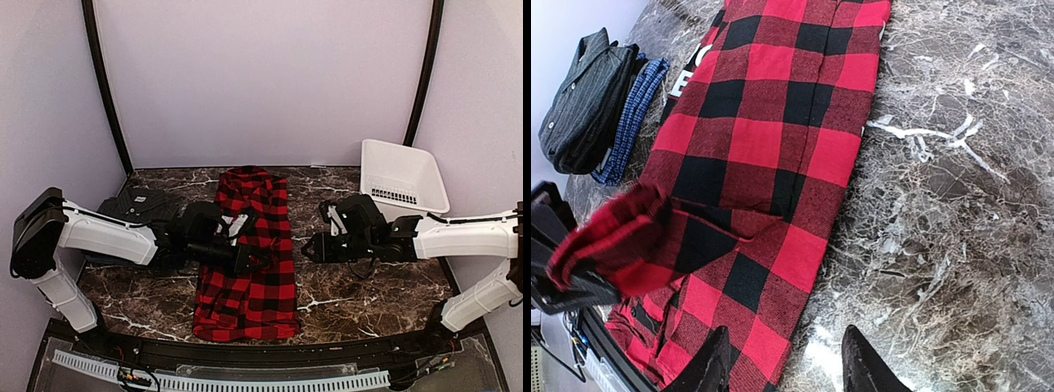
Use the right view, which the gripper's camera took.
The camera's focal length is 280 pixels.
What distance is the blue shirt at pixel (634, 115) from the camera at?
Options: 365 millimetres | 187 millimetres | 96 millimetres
365 millimetres
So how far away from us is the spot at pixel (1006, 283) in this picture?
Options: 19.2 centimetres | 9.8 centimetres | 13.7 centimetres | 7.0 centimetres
13.7 centimetres
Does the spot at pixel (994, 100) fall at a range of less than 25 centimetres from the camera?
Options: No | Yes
Yes
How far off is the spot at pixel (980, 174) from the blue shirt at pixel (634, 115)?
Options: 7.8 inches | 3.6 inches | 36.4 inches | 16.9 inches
16.9 inches
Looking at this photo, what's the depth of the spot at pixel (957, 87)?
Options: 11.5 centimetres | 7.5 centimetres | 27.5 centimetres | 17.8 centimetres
17.8 centimetres
